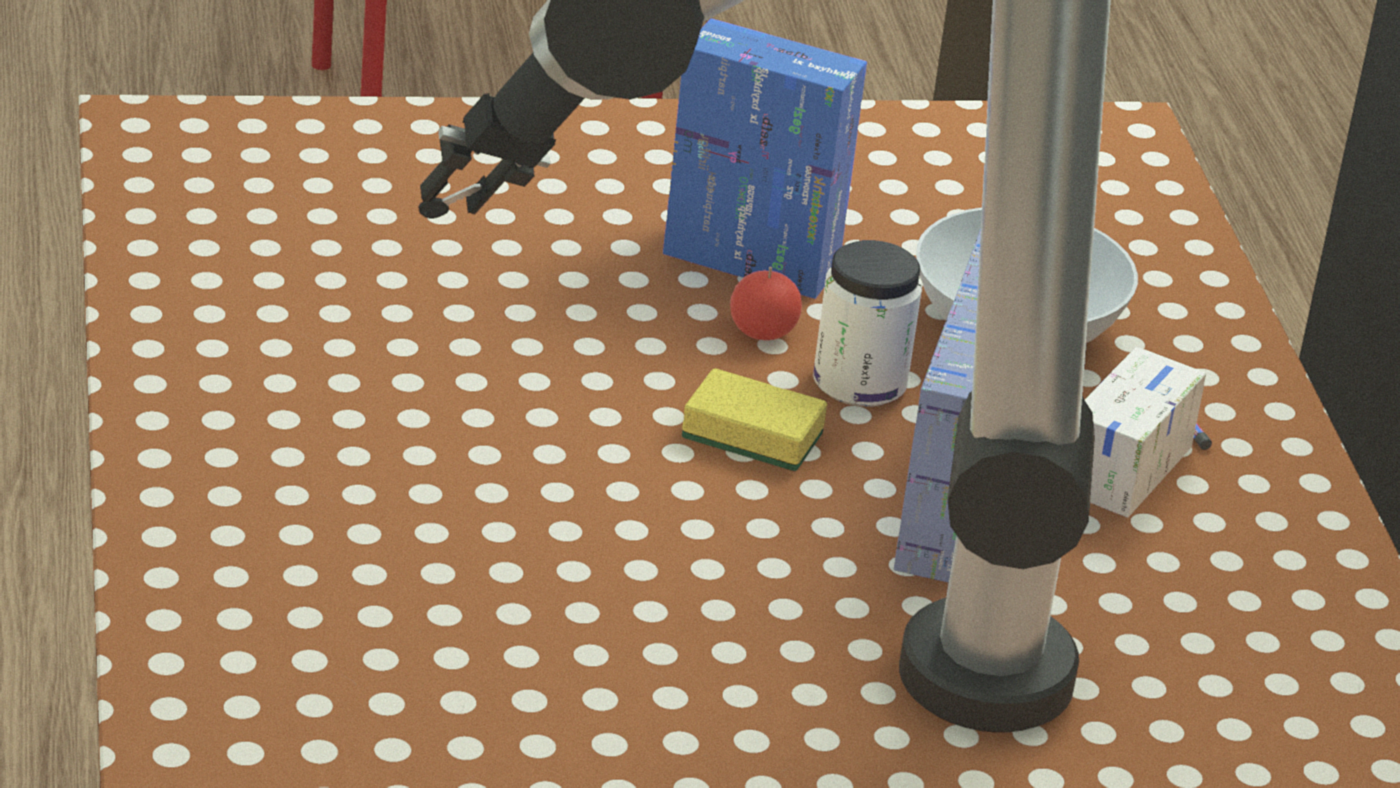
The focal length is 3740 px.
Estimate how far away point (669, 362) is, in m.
3.172
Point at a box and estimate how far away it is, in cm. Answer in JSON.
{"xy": [1141, 427], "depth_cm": 301.9}
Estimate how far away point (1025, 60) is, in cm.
251.6
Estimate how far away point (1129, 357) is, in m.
3.105
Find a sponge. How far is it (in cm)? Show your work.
Pixel: (754, 419)
Opposite edges: (689, 400), (818, 438)
Span in pixels = √((818 − 689)² + (438 − 400)²) = 134 px
Real span ≈ 11.1 cm
Distance from the camera = focal length × real span / span in pixels = 3740 × 11.1 / 134 = 309.8 cm
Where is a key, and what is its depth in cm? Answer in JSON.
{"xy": [442, 205], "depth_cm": 267.9}
